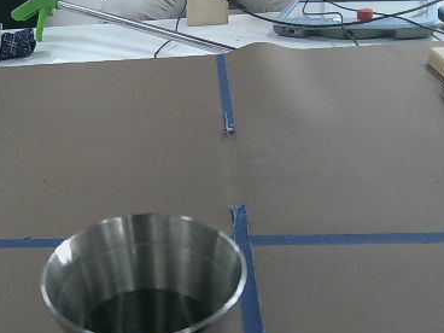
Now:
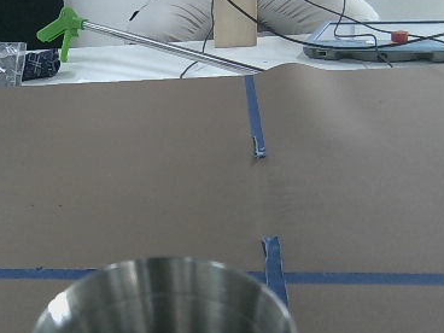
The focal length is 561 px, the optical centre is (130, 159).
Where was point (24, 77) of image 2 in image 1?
[0, 57]
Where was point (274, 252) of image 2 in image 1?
[241, 218]
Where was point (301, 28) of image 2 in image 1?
[271, 6]
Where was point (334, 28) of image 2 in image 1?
[303, 6]
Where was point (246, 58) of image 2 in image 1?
[218, 36]
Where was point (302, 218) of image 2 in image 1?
[267, 188]
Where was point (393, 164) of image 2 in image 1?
[351, 137]
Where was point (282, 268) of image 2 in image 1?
[249, 232]
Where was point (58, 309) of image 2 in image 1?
[63, 253]
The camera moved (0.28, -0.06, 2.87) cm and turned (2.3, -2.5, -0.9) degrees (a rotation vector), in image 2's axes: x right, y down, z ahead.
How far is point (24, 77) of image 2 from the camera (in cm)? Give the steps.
In image 1: (0, 57)
Lens distortion: small
Without the rotation = (0, 57) rotated by (-2.3, 2.5, 0.9) degrees = (28, 79)
Disparity in x = 28 - 24 = 4 px, too small to triangulate
Depth by eye ~ 113.9 cm
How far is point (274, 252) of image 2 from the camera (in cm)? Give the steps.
In image 1: (241, 218)
Lens distortion: small
Without the rotation = (241, 218) rotated by (-2.3, 2.5, 0.9) degrees = (266, 244)
Disparity in x = 266 - 274 = -8 px, too small to triangulate
Depth by eye ~ 32.5 cm
